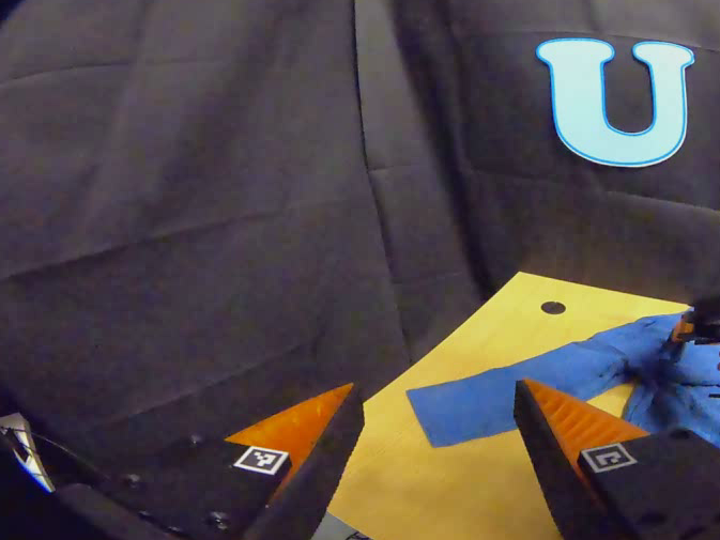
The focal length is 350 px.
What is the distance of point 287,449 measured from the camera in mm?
95

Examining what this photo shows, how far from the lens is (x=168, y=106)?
1.801 ft

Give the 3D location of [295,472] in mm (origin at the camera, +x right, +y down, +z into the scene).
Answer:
(-22, 66, 82)

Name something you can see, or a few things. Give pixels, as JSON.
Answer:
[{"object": "jacket", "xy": [715, 416]}]

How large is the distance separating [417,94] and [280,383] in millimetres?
887

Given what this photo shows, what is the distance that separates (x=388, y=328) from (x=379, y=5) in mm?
1023

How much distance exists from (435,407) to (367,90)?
0.819m

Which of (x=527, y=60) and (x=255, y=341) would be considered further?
(x=255, y=341)

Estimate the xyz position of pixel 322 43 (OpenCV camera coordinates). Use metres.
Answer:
(-0.134, -0.639, 0.688)

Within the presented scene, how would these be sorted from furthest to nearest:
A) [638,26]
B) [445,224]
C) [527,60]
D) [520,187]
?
[445,224] → [520,187] → [527,60] → [638,26]

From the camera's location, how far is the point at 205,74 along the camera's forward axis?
0.571 metres

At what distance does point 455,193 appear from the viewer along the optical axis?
32.89 inches

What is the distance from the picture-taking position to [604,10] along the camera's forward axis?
13.61 inches

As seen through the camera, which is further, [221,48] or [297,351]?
[297,351]

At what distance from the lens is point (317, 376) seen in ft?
2.784

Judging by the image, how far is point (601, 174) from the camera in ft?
1.799

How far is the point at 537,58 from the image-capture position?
0.512m

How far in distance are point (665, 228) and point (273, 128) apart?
2.925 ft
